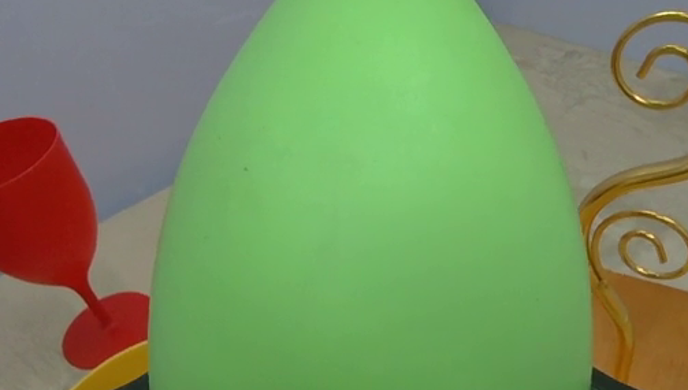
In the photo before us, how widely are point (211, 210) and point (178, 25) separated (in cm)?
54.4

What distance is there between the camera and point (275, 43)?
88 mm

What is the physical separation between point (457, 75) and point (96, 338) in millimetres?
443

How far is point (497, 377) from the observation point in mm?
77

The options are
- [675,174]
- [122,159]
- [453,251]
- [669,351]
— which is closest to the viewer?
[453,251]

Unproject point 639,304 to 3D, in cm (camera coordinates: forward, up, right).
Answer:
(36.8, -7.1, 19.1)

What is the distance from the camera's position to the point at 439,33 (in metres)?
0.084

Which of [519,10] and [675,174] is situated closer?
[675,174]

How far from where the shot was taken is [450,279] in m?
0.075

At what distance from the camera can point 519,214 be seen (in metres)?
0.079

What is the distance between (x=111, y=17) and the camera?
21.50 inches

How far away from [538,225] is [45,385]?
0.446 meters

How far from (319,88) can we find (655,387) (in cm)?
32.4

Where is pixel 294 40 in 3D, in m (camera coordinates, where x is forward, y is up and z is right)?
(0.086, 0.022, -0.007)

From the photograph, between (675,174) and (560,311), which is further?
(675,174)

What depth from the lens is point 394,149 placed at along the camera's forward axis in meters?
0.076

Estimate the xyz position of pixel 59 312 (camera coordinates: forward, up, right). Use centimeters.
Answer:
(49.2, -9.6, -23.1)

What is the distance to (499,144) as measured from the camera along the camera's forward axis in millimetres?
80

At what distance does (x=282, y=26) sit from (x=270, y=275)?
0.037 metres

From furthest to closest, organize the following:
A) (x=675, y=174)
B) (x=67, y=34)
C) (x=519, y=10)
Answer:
(x=519, y=10), (x=67, y=34), (x=675, y=174)

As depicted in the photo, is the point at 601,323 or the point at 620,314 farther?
the point at 601,323

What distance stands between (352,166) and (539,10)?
737mm

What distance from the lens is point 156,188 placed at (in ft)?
2.073
